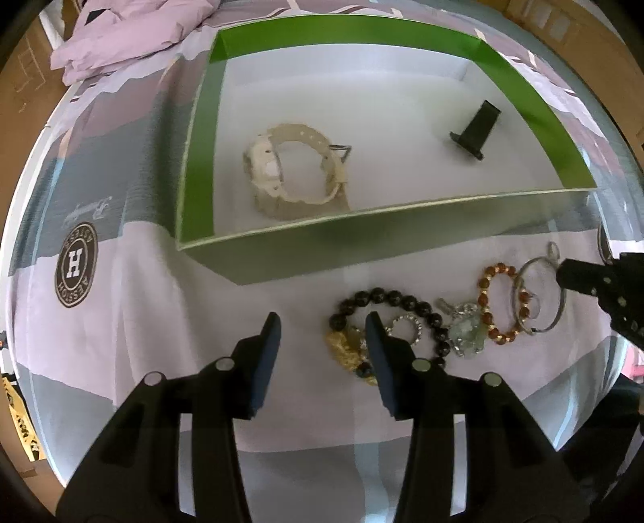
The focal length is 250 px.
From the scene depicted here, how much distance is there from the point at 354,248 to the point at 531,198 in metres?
0.101

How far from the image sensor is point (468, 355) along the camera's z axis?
0.132 m

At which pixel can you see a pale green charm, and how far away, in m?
[467, 336], 0.132 m

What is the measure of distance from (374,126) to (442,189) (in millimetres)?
75

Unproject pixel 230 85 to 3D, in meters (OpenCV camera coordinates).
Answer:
(-0.088, -0.164, 0.184)

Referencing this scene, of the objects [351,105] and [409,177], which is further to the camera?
[351,105]

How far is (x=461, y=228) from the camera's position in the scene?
121 mm

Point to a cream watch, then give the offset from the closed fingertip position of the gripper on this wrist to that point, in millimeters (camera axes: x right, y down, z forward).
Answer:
(296, 179), offset (-18, -88, 34)

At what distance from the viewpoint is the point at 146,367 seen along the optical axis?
0.107 metres

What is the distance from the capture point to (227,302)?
0.140 meters

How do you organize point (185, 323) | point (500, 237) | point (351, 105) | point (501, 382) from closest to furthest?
1. point (501, 382)
2. point (185, 323)
3. point (500, 237)
4. point (351, 105)

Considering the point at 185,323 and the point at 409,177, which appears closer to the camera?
the point at 185,323

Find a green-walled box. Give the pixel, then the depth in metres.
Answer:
[201, 133], 0.104 metres

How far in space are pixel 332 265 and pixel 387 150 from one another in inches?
4.05

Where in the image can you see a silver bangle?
(541, 297)

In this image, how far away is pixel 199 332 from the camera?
12.7cm

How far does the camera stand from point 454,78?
210 mm

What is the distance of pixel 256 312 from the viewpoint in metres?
0.139

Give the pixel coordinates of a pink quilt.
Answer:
[133, 36]

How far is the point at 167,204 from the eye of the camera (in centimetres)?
14.6

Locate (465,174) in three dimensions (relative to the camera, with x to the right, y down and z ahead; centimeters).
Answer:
(11.6, -6.7, 17.0)

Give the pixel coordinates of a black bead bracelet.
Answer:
(402, 302)

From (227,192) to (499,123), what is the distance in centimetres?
27.7
